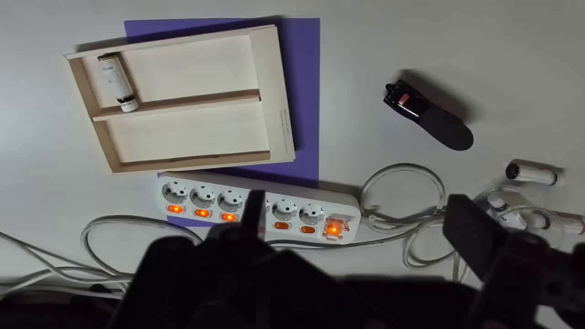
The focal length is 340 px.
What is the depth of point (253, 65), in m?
0.448
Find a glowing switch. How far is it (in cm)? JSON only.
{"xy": [333, 229], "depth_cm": 52.3}
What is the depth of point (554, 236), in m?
0.508
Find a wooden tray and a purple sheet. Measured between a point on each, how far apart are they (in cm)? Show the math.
Wooden tray: at (274, 91), depth ≈ 45.3 cm
Purple sheet: at (306, 91), depth ≈ 46.6 cm
Difference across the image ≈ 4.4 cm
Depth difference = 46.6 - 45.3 = 1.3 cm
Straight-line distance = sqrt(difference across the image^2 + depth difference^2) = sqrt(4.4^2 + 1.3^2) = 4.6 cm
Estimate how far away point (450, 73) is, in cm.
45.0
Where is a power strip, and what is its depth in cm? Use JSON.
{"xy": [297, 219], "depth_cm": 51.8}
